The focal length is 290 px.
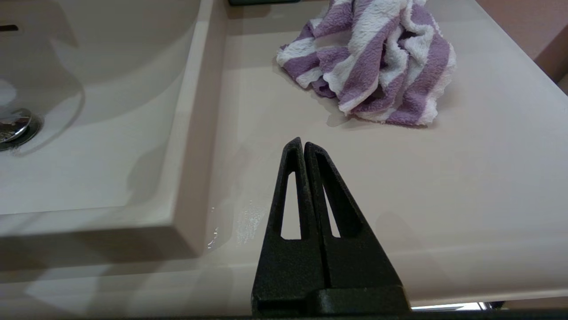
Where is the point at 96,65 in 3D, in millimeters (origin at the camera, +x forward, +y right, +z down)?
(396, -265, -134)

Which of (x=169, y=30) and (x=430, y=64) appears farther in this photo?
(x=169, y=30)

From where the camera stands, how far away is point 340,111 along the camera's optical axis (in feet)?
0.94

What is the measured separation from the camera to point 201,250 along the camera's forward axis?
0.709 feet

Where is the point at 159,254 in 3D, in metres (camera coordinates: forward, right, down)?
(0.208, -0.092, 0.068)

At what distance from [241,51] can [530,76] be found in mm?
319

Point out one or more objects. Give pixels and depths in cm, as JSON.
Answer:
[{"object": "towel", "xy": [372, 67], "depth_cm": 23.8}]

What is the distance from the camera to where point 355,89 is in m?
0.25

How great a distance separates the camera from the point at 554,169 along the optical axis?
0.23 meters

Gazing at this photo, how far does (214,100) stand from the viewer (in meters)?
0.29

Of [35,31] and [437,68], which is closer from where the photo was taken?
[437,68]

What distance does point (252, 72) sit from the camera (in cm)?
32.9

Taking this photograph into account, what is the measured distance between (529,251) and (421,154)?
0.10 m

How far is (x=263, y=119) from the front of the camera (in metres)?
0.29

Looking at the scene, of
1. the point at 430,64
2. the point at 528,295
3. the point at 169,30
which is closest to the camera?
the point at 528,295

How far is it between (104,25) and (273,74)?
0.24m

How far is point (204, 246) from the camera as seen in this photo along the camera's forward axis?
0.22 metres

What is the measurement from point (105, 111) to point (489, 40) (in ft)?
1.60
